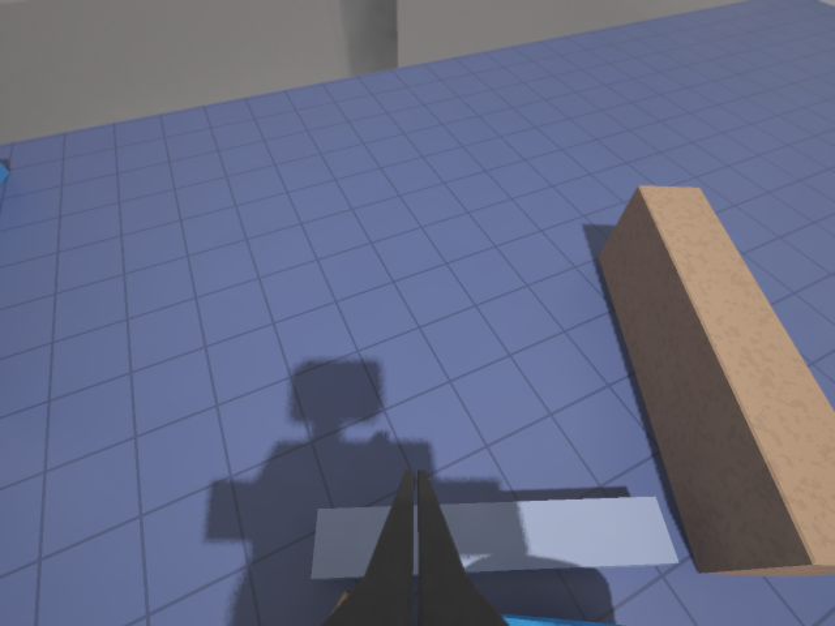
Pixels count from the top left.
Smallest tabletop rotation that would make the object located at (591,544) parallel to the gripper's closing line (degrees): 2°
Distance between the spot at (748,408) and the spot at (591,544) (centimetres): 7.9 cm
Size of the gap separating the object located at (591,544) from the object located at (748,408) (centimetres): 1.8 cm
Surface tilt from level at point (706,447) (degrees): 90°
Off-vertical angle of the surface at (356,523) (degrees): 90°
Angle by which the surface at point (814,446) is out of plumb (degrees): 90°
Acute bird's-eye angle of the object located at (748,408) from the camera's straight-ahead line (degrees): 0°
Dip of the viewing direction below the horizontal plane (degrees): 54°
